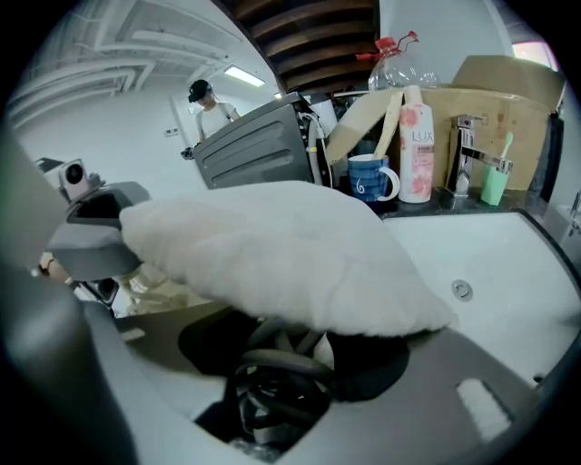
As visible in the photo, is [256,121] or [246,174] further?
[246,174]

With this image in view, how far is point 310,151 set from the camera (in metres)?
0.397

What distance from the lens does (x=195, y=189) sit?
5.740 feet

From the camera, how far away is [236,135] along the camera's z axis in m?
0.416

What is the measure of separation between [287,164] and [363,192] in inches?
11.72

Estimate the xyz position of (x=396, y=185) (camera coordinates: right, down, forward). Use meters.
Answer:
(0.165, -0.070, 0.181)

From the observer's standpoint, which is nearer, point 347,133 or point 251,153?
point 347,133

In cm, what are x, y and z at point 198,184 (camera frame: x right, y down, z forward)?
(-140.4, -68.0, 178.7)

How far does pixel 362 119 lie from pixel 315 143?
0.168 m

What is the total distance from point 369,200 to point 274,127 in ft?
1.180

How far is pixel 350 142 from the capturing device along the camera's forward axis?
259 mm

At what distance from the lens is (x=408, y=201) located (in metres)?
0.218

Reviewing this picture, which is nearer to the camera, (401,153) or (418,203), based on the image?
(401,153)

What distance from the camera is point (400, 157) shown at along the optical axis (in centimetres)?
19.7

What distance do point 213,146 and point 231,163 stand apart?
11.0cm

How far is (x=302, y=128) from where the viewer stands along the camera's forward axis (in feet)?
1.225

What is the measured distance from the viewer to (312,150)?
1.295ft
